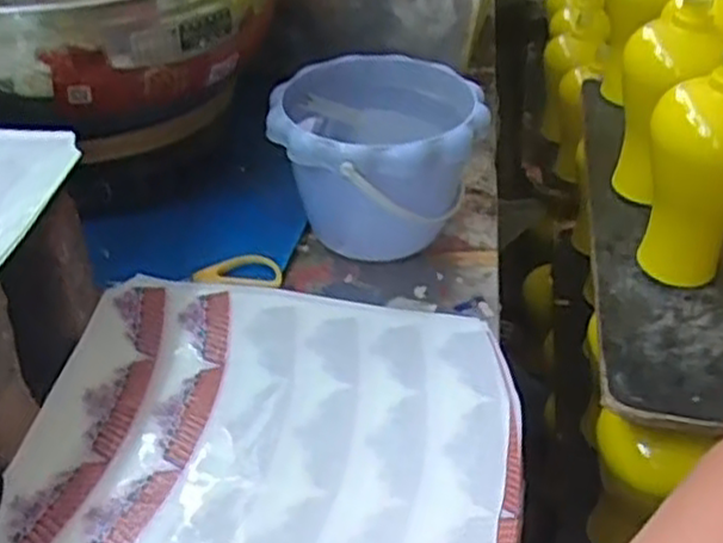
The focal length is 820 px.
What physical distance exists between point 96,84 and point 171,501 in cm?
27.2

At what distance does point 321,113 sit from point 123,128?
0.153 metres

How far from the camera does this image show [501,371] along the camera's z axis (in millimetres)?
529

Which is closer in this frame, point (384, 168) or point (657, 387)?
point (384, 168)

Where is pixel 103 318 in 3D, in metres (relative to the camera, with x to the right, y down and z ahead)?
(-0.170, 0.031, 0.543)

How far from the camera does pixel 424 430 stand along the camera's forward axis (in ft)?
1.623

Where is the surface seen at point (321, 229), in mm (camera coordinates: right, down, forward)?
(-31, -32, 628)

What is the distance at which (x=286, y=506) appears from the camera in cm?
45.1

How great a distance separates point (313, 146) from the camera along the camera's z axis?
0.548m

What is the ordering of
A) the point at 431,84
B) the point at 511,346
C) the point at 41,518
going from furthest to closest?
the point at 511,346, the point at 431,84, the point at 41,518

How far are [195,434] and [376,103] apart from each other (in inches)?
12.33

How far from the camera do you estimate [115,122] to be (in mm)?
587

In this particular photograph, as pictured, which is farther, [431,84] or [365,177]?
[431,84]

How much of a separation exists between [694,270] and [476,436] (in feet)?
1.282

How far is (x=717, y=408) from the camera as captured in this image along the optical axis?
0.597 metres

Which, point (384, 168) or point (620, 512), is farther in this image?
point (620, 512)

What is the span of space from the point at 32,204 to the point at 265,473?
196 millimetres

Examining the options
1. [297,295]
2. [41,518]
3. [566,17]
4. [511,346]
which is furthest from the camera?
[566,17]

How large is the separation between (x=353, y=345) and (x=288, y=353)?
0.044 meters

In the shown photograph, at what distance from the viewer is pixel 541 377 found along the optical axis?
1209 millimetres

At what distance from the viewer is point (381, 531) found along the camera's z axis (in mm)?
434

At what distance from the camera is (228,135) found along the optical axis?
0.727 m

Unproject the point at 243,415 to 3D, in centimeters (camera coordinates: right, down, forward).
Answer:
(-7.2, 8.8, 50.3)
